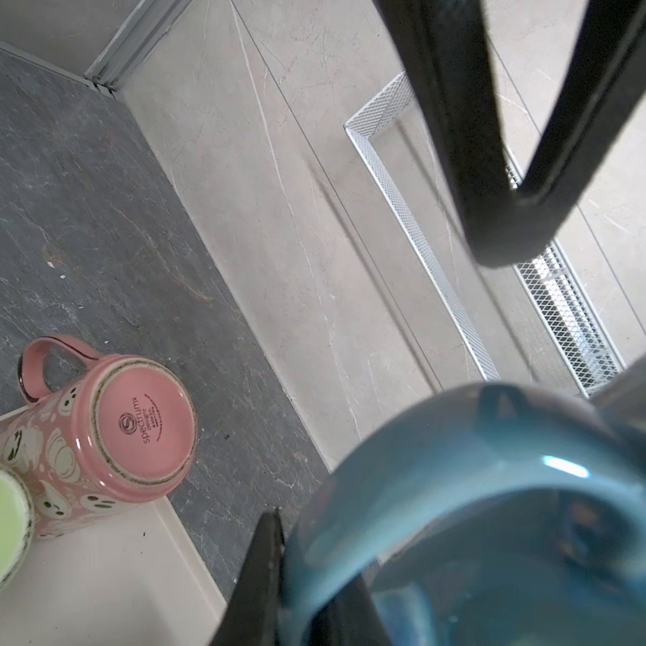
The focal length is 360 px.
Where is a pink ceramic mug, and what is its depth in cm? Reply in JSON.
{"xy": [98, 447], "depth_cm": 19.4}
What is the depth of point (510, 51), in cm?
45.3
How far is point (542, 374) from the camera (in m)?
0.516
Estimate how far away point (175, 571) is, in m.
0.319
